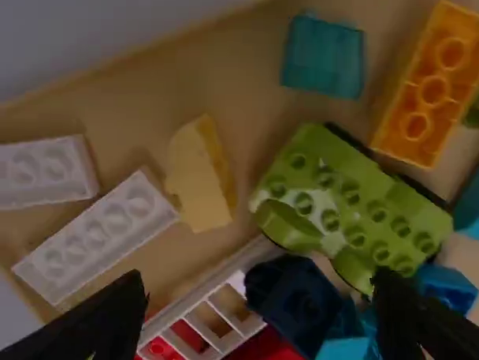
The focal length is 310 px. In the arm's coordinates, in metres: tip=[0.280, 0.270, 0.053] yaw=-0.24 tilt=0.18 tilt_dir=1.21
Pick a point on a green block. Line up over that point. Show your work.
Green block: pixel (324, 198)
Where the gripper would land: (257, 216)
Offset right in the picture ≈ 0.031 m
Offset up in the picture ≈ 0.010 m
Picture right, in the arm's axes = (cos(yaw), sin(yaw)) = (cos(-0.24), sin(-0.24)) = (0.971, -0.238)
Picture up, in the arm's axes = (-sin(yaw), cos(yaw)) = (0.238, 0.971)
Move = offset right * picture right + offset up * picture up = 0.031 * (0.971, -0.238) + 0.010 * (0.238, 0.971) = (0.032, 0.002) m
Target = tip + move = (0.280, 0.270) + (0.032, 0.002) = (0.312, 0.272) m
Length of the move = sqrt(0.032^2 + 0.002^2) = 0.032 m
Already lined up (within 0.02 m)? 0.032 >= 0.02, so no
